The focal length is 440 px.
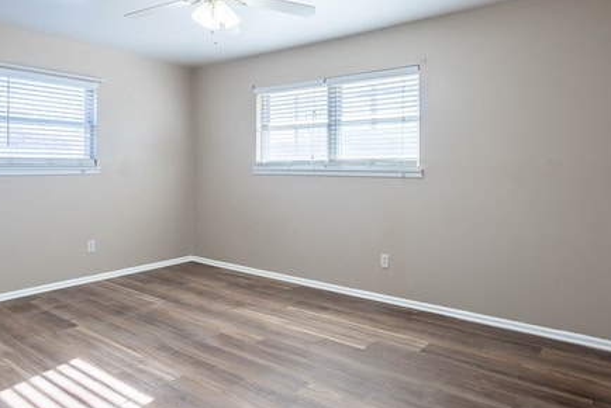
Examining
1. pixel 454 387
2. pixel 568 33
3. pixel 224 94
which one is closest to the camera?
pixel 454 387

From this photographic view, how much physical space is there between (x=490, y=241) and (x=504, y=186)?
0.43m

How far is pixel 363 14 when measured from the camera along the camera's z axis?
11.4ft

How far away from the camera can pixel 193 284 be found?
178 inches

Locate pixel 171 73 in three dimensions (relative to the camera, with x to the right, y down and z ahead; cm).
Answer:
(-160, -156, 524)

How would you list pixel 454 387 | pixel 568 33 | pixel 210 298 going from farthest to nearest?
pixel 210 298, pixel 568 33, pixel 454 387

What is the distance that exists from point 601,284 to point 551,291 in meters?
0.31

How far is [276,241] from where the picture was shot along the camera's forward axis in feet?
15.6

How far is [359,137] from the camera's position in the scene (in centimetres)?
409

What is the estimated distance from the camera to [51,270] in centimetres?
437

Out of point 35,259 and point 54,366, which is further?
point 35,259

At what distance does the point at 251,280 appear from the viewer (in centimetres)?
471

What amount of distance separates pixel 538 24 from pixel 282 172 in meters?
2.66

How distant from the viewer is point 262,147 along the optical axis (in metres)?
4.88

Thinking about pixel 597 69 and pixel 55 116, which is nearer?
pixel 597 69

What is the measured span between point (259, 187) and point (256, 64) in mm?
1369

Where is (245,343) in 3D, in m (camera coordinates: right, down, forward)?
(-0.40, 0.94, 3.03)

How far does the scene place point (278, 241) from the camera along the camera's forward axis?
474 centimetres

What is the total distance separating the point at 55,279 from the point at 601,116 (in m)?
4.84

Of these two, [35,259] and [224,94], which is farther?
[224,94]

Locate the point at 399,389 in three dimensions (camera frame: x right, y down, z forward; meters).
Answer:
(0.51, 0.99, 2.41)

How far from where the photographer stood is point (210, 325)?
338cm

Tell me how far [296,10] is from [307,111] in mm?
1770
